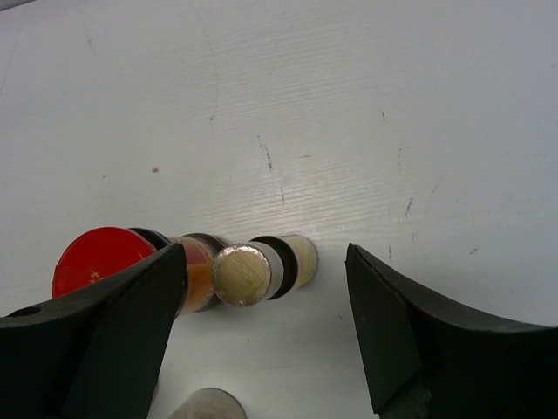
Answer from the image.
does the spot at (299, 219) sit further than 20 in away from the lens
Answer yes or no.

no

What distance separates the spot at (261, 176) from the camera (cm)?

It's roughly 30.7 cm from the lens.

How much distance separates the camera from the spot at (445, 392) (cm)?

The depth is 6.6 cm.

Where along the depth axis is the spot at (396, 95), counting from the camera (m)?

It's 0.291 m away.

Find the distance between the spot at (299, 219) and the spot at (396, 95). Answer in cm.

Around 13.4 cm, point to point.

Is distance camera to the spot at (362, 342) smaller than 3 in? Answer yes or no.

no

